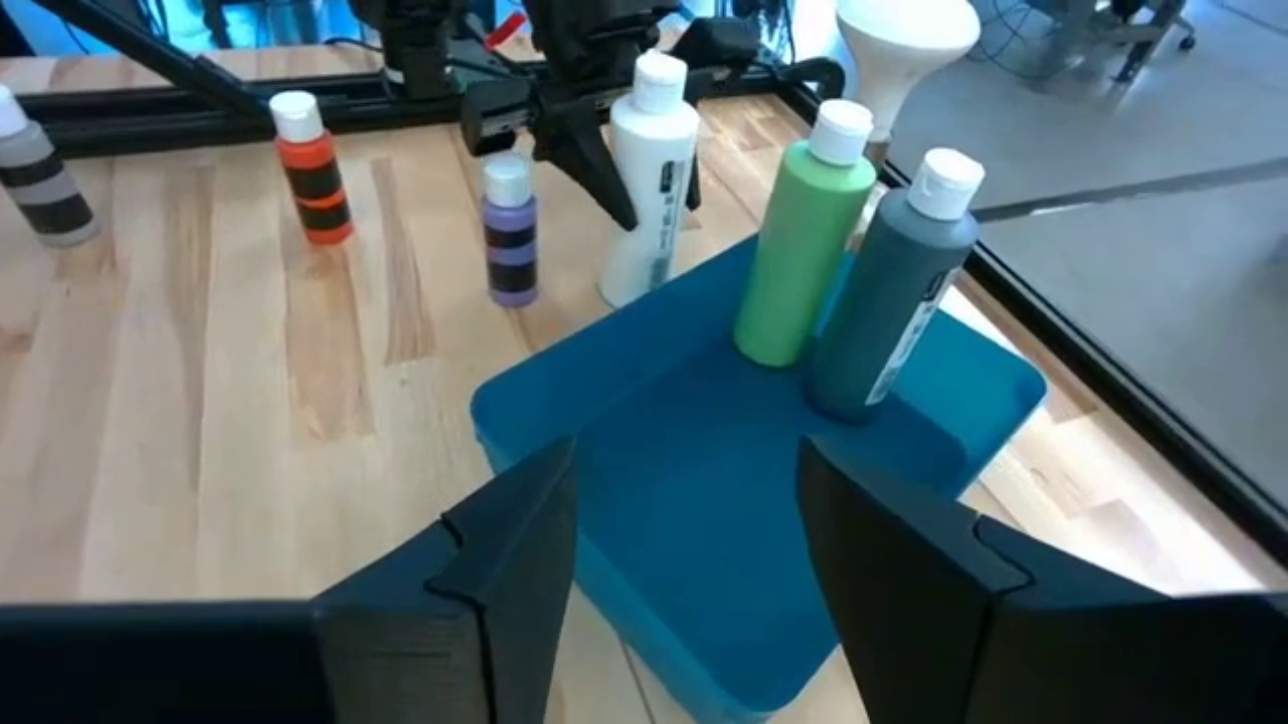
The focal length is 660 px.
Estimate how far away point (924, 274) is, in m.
0.31
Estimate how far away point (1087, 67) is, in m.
3.16
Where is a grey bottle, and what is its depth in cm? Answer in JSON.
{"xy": [922, 232], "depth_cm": 30.6}
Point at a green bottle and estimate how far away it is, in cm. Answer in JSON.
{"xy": [826, 179], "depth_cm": 32.7}
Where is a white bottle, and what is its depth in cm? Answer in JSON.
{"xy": [651, 119], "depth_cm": 35.9}
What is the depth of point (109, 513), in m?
0.31
